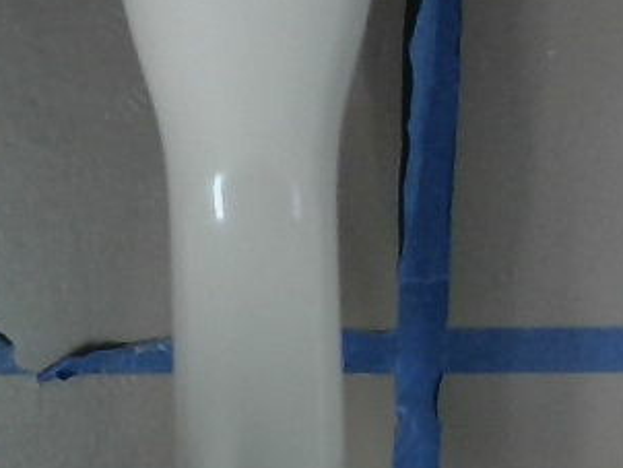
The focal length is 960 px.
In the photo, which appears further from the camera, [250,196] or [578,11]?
[578,11]

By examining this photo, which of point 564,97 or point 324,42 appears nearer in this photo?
point 324,42

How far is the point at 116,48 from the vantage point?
178mm

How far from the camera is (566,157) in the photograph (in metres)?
0.188

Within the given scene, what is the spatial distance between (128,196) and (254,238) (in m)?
0.067

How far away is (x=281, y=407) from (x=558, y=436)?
99 millimetres

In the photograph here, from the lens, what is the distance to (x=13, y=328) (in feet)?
0.629

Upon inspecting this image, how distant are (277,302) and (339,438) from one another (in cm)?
2.1

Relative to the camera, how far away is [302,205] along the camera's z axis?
0.415ft

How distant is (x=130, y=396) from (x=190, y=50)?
9.6 centimetres

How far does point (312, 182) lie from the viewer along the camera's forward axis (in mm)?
127

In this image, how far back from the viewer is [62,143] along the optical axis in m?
0.182

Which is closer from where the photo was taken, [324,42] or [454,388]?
[324,42]

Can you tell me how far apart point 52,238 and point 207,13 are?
0.080 m

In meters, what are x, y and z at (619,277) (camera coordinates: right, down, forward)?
(0.060, 0.009, 0.196)

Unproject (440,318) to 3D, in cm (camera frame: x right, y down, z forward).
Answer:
(2.6, 1.7, 19.6)

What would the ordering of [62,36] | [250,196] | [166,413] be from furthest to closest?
[166,413] > [62,36] > [250,196]

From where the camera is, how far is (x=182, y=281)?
12.8 centimetres

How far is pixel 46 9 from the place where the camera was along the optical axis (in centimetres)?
17.6

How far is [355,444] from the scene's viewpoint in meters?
0.202

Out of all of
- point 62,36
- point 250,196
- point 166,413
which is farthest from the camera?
point 166,413

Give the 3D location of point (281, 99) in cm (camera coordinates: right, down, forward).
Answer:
(-0.4, -1.7, 12.5)

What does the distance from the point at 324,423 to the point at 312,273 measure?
20 mm
